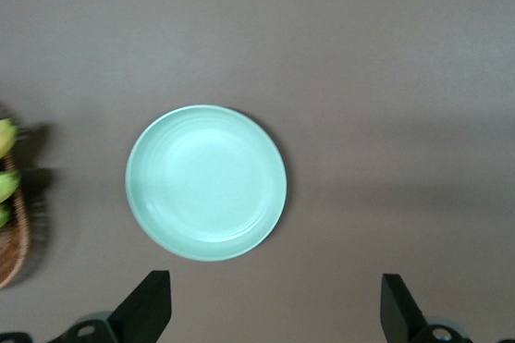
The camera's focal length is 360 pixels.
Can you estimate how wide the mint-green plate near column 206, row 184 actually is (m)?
0.199 m
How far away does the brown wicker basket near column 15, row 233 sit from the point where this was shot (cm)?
46.8 cm
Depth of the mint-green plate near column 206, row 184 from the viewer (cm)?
46.4 cm
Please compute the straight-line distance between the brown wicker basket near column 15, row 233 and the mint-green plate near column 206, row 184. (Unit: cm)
26.3 cm
